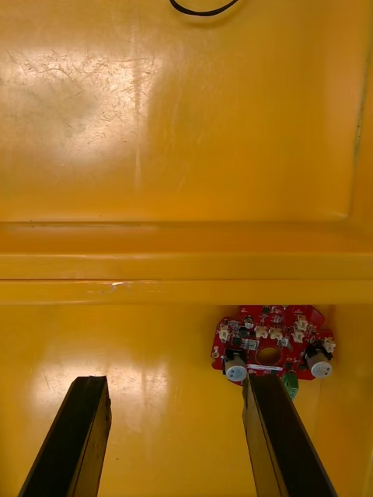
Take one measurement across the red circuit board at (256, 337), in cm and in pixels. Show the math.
True size ≈ 8.9 cm
Edges: (215, 334), (334, 345)
Apparent size = √((334 − 215)² + (345 − 334)²) = 120 px
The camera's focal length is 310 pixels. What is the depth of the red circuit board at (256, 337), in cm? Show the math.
Depth = focal length × true size / apparent size = 310 × 8.9 / 120 = 23.0 cm
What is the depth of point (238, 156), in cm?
21.2
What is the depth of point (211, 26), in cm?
19.3
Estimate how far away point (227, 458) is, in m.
0.275
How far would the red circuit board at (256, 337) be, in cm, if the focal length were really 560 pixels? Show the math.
Depth = focal length × true size / apparent size = 560 × 8.9 / 120 = 41.5 cm
